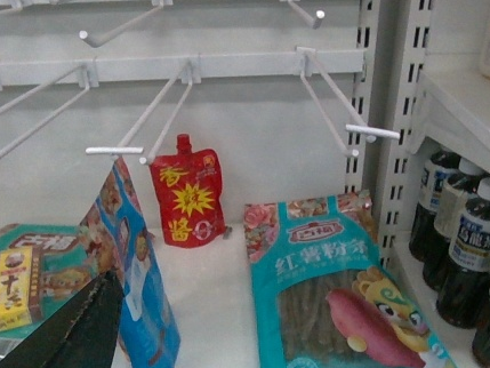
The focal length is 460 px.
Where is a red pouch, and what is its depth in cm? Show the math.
Location: (185, 178)
Edge pixels: (156, 197), (220, 184)
Size in the image = √((220 − 156)² + (197 − 184)²) = 65 px
Physical size ≈ 9.3 cm
Distance = focal length × physical size ÷ size in the image = 460 × 9.3 ÷ 65 = 65.8 cm
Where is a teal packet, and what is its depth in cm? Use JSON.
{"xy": [353, 361], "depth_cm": 45.5}
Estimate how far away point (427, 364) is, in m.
0.461
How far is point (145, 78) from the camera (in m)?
0.595
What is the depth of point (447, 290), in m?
0.616
